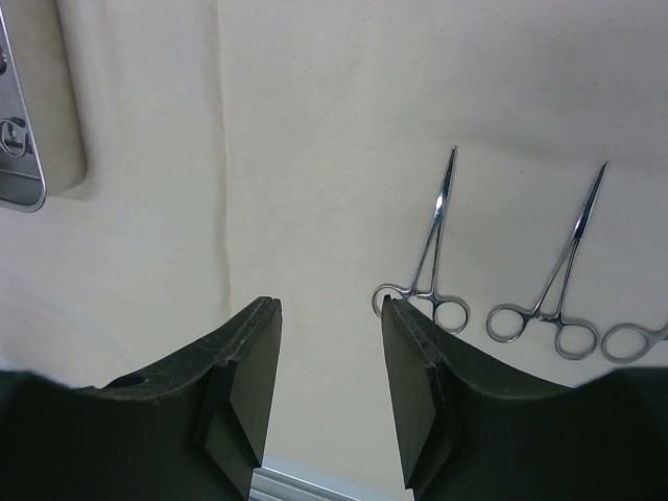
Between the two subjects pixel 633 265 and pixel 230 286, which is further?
pixel 230 286

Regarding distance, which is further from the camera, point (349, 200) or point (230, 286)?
point (230, 286)

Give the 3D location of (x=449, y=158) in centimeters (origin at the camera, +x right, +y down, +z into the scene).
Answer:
(6.7, -5.2, 23.4)

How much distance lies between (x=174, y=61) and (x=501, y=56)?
0.195 metres

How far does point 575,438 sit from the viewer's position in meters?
0.039

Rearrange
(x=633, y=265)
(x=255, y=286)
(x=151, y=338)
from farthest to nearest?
1. (x=151, y=338)
2. (x=255, y=286)
3. (x=633, y=265)

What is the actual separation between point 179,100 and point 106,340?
261 millimetres

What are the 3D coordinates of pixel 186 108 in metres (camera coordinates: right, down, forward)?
(-0.097, -0.094, 0.272)

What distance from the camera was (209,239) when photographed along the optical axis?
0.312m

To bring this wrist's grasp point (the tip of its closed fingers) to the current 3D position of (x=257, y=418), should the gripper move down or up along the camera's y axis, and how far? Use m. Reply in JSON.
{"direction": "down", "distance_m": 0.027}

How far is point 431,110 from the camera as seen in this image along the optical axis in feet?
0.745

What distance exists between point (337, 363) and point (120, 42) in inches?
10.77

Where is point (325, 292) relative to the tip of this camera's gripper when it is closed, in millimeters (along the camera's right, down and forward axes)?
(-2, 13, 150)

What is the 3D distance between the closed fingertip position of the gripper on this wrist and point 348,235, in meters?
0.129

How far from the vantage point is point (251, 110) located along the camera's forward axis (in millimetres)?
259

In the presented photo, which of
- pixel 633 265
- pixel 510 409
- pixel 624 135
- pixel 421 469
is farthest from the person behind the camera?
pixel 633 265

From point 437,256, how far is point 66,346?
40.1 cm

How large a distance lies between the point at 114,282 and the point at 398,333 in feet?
1.063

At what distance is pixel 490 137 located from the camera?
22.3 cm

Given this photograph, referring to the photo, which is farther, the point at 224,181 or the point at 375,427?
the point at 375,427

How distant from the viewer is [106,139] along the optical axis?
0.302m

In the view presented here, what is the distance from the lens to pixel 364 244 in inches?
10.79

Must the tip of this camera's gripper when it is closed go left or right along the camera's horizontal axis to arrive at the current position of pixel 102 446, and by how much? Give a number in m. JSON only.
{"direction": "left", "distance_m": 0.022}

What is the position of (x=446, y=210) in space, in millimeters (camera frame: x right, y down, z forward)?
(69, -23, 248)

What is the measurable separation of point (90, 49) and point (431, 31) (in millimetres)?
226

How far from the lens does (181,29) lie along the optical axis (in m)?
0.251

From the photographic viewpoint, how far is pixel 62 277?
1.262 feet
